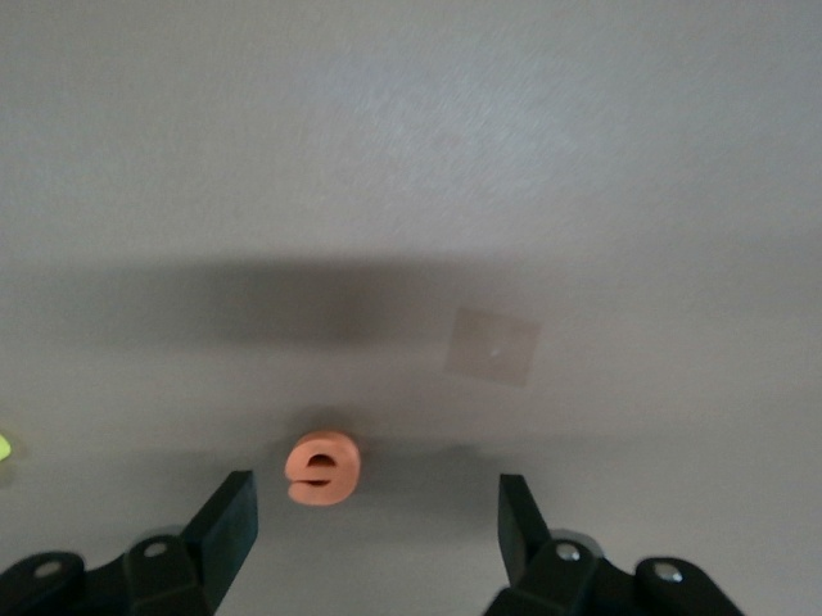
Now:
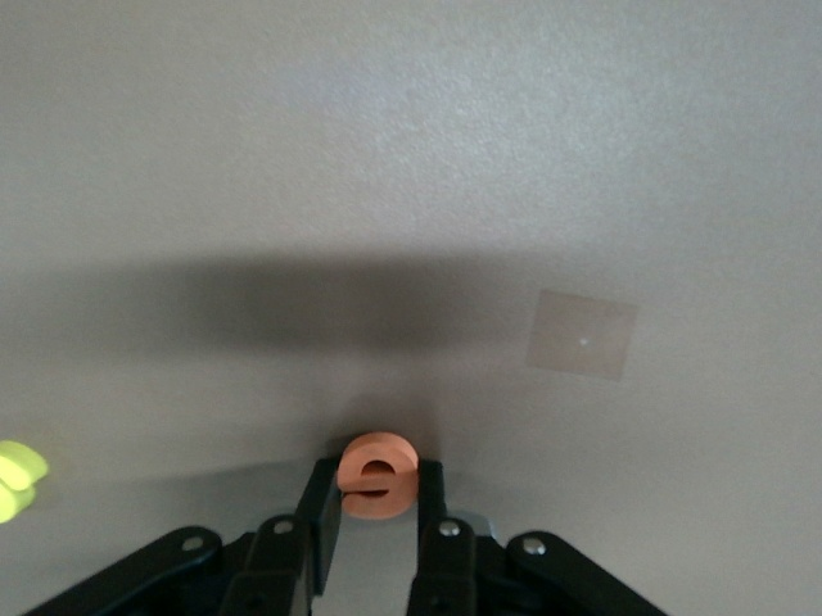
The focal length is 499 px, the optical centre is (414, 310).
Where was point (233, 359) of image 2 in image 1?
[188, 358]
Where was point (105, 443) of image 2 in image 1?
[69, 429]
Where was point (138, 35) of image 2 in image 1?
[112, 70]
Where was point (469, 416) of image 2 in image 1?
[396, 413]
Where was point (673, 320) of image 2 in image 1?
[571, 336]
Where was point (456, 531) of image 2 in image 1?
on the gripper
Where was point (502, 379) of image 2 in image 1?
[425, 382]
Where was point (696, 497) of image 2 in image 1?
[589, 488]
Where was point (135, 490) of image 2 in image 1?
[95, 472]
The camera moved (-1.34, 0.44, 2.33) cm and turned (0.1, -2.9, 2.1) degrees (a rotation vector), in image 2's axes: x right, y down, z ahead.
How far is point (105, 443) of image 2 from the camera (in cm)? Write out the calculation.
Match in image 1: (69, 429)
Lens distortion: small
With the camera's turn undone = (69, 429) rotated by (-0.1, 2.9, -2.1) degrees = (109, 438)
Disparity in y = 438 - 443 = -5 px, too small to triangulate
Depth ≈ 15.9 cm
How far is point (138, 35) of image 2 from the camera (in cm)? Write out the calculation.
Match in image 1: (112, 70)
Lens distortion: small
With the camera's turn undone = (112, 70) rotated by (-0.1, 2.9, -2.1) degrees = (138, 88)
Disparity in y = 88 - 35 = 53 px
Pixels from centre = 88 - 310 = -222 px
Depth = (focal length · move down - pixels from centre · move ahead) / disparity = (499 · 0.44 - (-222) · 2.33) / 53 = (219.56 - (-517.26)) / 53 = 736.82 / 53 = 13.9 cm
